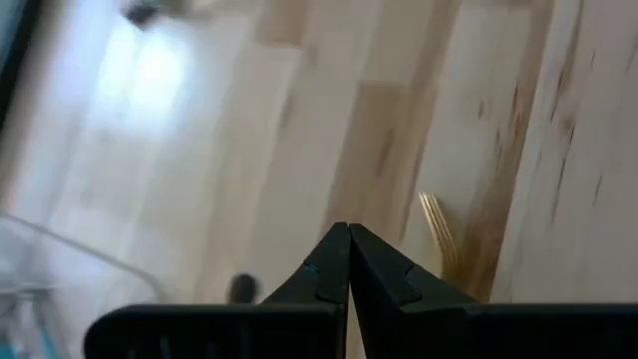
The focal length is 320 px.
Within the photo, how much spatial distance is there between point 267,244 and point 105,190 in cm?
14.5

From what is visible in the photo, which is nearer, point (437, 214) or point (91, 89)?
point (437, 214)

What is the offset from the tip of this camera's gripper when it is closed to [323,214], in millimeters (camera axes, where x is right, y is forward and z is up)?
(-9, 73, 1)

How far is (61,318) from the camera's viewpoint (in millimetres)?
237

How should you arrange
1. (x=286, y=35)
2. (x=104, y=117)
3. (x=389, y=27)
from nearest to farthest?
(x=389, y=27)
(x=286, y=35)
(x=104, y=117)

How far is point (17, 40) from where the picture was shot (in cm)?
29.3

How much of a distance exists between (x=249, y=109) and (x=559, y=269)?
0.188m

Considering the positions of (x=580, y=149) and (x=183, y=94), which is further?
(x=183, y=94)

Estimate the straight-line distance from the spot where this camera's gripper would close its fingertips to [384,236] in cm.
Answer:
6.5

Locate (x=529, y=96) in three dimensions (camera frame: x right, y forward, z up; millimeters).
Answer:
(102, 156, 42)

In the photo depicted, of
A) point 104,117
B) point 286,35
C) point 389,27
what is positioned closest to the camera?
point 389,27

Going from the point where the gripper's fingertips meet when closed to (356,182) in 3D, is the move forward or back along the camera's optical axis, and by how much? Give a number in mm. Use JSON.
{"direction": "forward", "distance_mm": 69}

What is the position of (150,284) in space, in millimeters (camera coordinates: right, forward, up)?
(-115, 215, -69)

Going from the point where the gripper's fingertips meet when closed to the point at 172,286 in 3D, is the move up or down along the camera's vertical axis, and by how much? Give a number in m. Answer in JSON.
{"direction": "down", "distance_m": 0.049}

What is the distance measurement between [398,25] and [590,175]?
4.84 inches

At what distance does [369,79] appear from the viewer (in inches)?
7.31

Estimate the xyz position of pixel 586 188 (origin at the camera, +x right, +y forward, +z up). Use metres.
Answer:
(0.119, 0.143, -0.003)

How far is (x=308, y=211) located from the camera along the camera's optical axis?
7.31 inches

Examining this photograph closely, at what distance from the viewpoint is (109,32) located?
269 millimetres

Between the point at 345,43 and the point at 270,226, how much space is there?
0.119 m

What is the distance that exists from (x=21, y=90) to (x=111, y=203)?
0.170 m

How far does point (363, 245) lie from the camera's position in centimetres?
8.6

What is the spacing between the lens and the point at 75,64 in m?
0.278

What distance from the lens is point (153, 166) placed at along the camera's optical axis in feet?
0.756

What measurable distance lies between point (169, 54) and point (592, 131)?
267 mm

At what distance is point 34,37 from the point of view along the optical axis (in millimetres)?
301

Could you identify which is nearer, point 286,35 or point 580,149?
point 580,149
